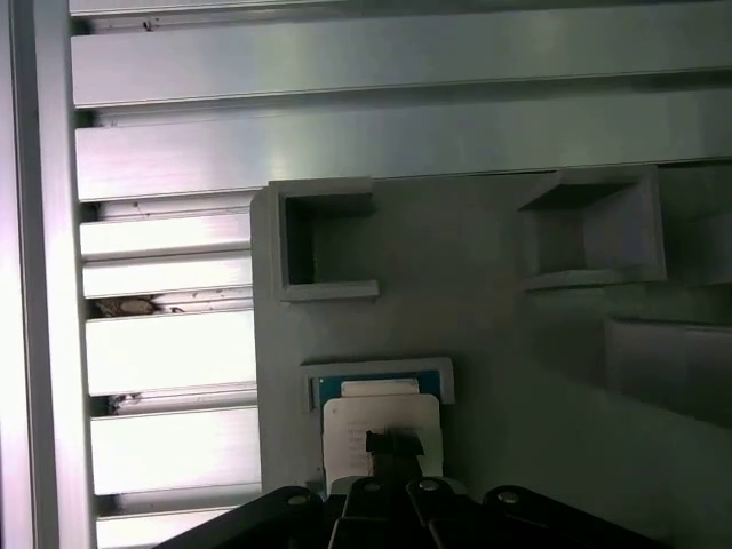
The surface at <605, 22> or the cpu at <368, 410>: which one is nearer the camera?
the cpu at <368, 410>
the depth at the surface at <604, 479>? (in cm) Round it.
roughly 18 cm
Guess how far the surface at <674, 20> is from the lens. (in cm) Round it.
roughly 20 cm
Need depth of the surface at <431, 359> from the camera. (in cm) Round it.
roughly 17 cm
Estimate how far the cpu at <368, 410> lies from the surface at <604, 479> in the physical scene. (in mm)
roughly 103 mm
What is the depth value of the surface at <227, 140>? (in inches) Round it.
roughly 7 in
